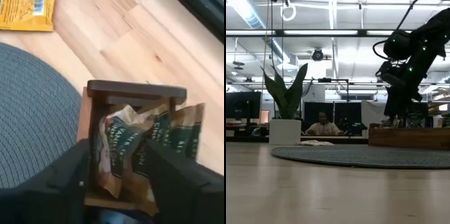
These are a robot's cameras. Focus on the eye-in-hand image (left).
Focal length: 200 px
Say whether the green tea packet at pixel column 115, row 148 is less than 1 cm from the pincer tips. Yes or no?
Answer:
no
